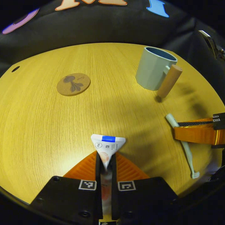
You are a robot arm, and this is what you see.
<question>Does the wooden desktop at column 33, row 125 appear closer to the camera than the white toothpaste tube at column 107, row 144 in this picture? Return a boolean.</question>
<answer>False</answer>
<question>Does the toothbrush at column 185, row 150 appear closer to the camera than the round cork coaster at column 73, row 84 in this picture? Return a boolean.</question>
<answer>True</answer>
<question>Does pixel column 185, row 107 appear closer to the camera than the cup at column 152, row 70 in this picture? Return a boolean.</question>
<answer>False</answer>
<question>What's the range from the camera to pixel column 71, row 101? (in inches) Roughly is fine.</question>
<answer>Roughly 8 in from the viewpoint.</answer>
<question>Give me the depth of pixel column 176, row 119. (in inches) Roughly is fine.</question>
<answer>7 in.</answer>
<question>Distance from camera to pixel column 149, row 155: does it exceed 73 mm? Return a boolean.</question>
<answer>True</answer>
